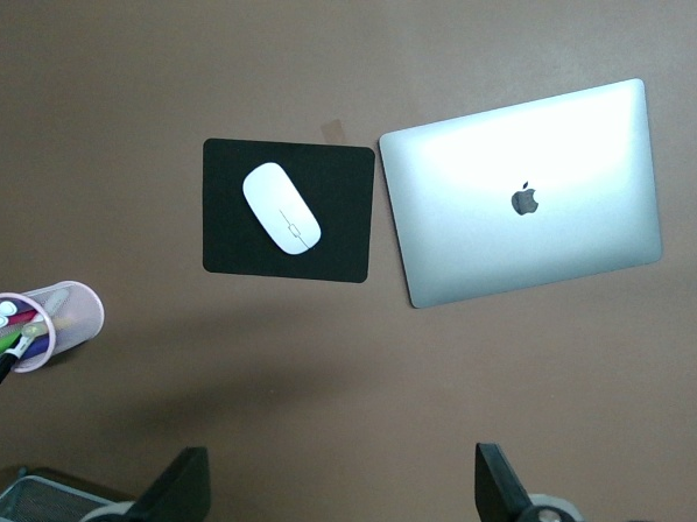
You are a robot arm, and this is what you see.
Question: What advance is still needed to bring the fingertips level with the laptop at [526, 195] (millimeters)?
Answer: Approximately 375 mm

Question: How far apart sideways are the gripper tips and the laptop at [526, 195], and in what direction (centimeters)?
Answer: 18.8 cm to the right

